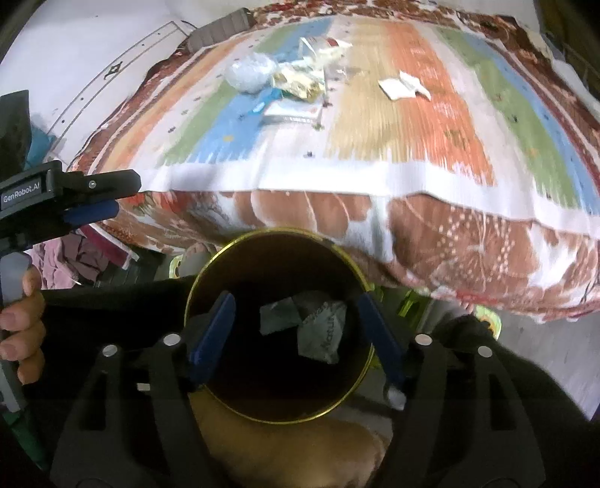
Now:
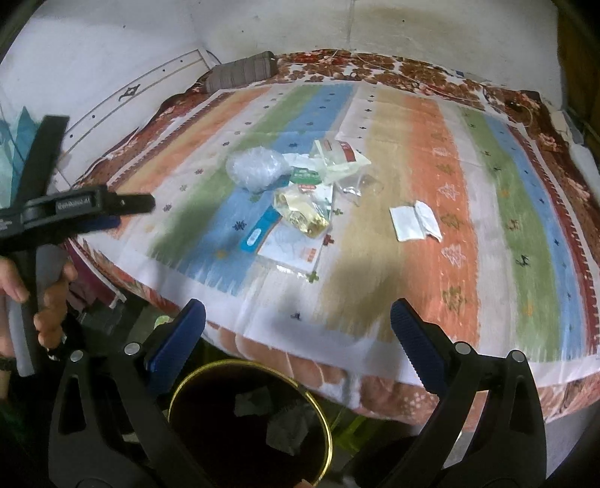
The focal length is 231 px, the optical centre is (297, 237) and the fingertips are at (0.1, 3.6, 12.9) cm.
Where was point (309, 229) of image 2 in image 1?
[308, 94]
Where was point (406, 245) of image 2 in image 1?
[399, 102]
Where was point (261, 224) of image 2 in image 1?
[264, 100]
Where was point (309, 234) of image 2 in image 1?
[308, 98]
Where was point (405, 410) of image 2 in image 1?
[444, 249]
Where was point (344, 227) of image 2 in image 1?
[340, 96]
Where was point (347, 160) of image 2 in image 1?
[331, 46]
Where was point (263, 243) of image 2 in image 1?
[269, 108]
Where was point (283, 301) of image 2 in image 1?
[294, 147]
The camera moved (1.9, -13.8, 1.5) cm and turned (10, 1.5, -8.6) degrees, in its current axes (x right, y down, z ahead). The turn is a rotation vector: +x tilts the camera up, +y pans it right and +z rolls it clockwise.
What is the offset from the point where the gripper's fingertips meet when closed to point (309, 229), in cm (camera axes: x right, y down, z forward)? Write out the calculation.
Same point in image 1: (308, 94)
Lens distortion: too large to triangulate
Depth ~ 30.5 cm
Right of the camera = (x - centre x) * depth / focal length = (309 - 297) * 30.5 / 231 = 1.6 cm
Down from the camera = (y - centre y) * depth / focal length = (229 - 237) * 30.5 / 231 = -1.1 cm
Offset = (right, down, depth) - fingertips = (1.6, -1.1, 30.5) - (0.1, 3.6, 12.9) = (1.5, -4.7, 17.6) cm
Between the fingers? no
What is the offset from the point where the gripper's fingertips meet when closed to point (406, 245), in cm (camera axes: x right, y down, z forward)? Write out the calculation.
Same point in image 1: (399, 102)
Lens distortion: too large to triangulate
Depth ~ 29.8 cm
Right of the camera ~ 15.3 cm
Down from the camera ~ 1.0 cm
Offset = (right, down, depth) - fingertips = (15.3, 1.0, 29.8) - (0.1, 3.6, 12.9) = (15.2, -2.6, 16.9) cm
Between the fingers? no
